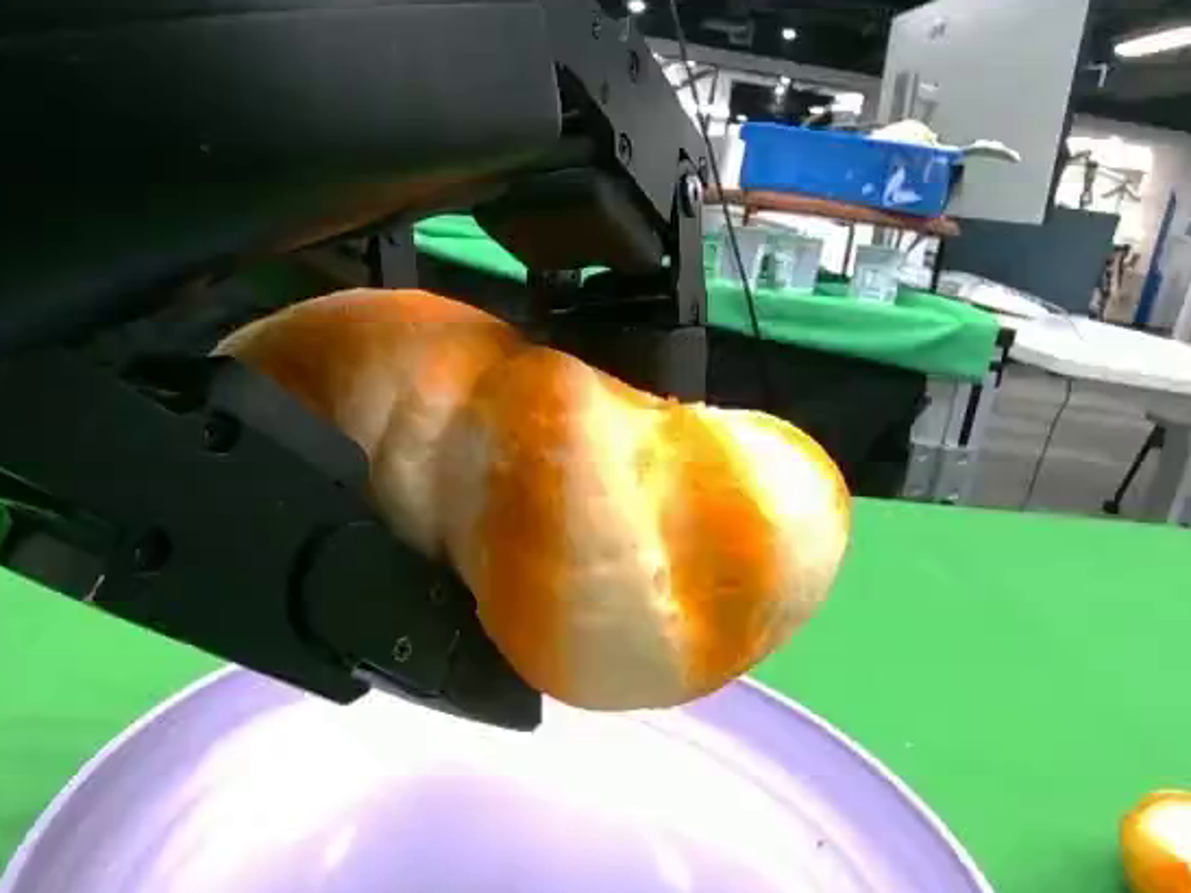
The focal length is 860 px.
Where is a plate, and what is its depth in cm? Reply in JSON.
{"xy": [504, 828], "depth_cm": 21.1}
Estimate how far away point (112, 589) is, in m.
0.077
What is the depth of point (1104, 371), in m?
0.884
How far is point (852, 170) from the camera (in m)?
0.915
